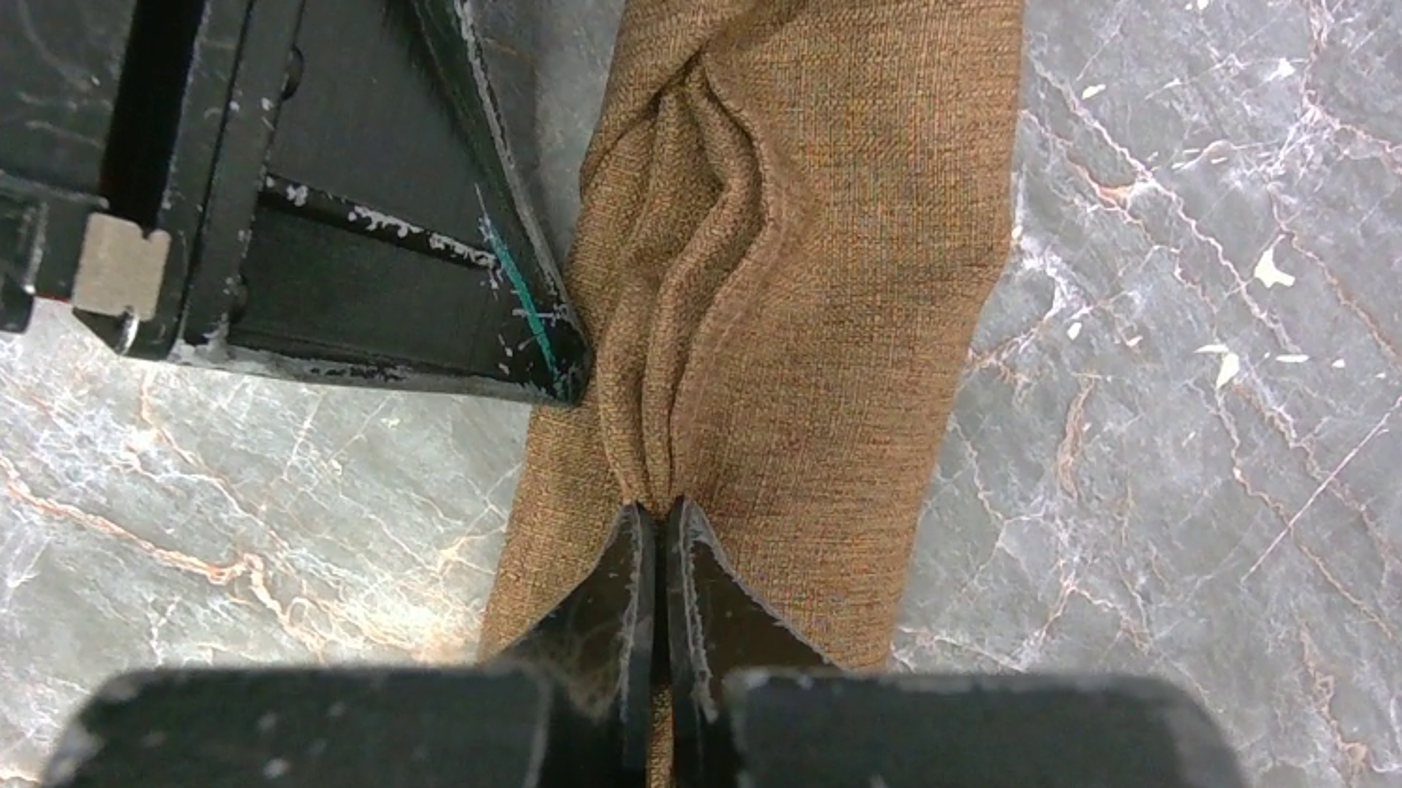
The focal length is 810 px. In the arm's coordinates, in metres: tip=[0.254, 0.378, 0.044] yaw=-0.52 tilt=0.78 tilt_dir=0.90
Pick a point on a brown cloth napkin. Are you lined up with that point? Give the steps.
Brown cloth napkin: at (791, 248)
Spot straight below the gripper: (645, 487)
Offset right in the picture ≈ 0.025 m
Offset up in the picture ≈ 0.050 m
Picture right, in the arm's axes = (cos(yaw), sin(yaw)) = (cos(-0.52), sin(-0.52)) = (0.868, -0.497)
Picture up, in the arm's axes = (-sin(yaw), cos(yaw)) = (0.497, 0.868)
Move = offset right × picture right + offset up × picture up = 0.025 × (0.868, -0.497) + 0.050 × (0.497, 0.868) = (0.047, 0.031) m
Target = tip + move = (0.254, 0.378) + (0.047, 0.031) = (0.301, 0.409) m
Length of the move = √(0.047² + 0.031²) = 0.056 m
Lined up (within 0.02 m)? 0.056 ≥ 0.02, so no
